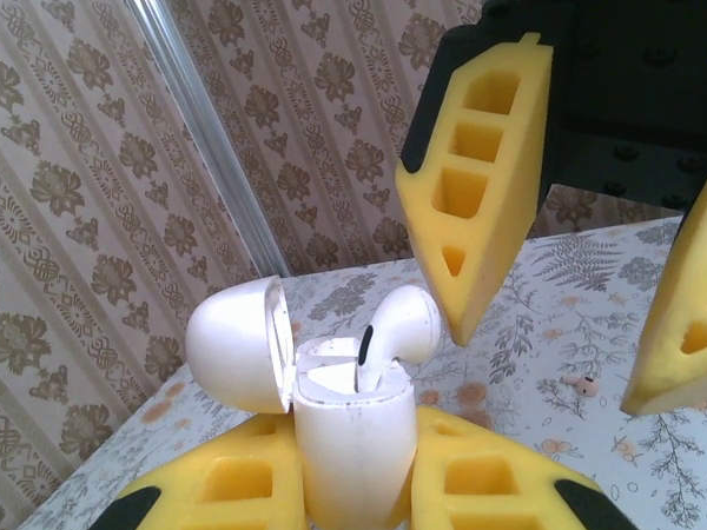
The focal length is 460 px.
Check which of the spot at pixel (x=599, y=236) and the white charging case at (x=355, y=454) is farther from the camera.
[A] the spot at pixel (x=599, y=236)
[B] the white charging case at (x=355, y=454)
A
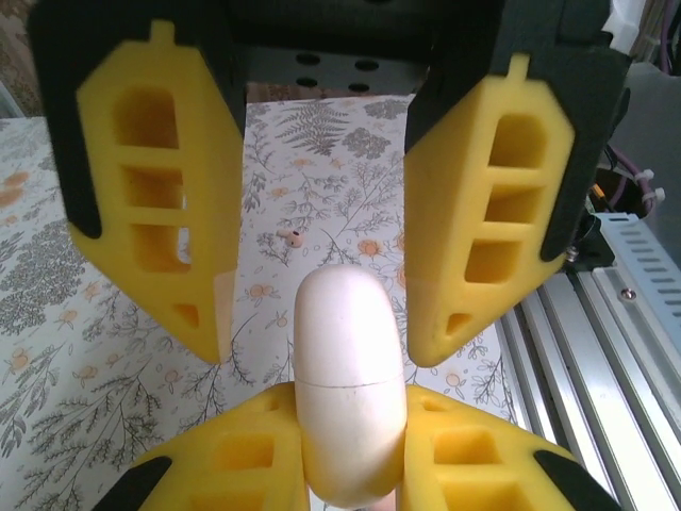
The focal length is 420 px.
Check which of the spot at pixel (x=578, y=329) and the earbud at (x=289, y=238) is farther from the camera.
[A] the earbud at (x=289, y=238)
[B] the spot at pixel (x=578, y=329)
A
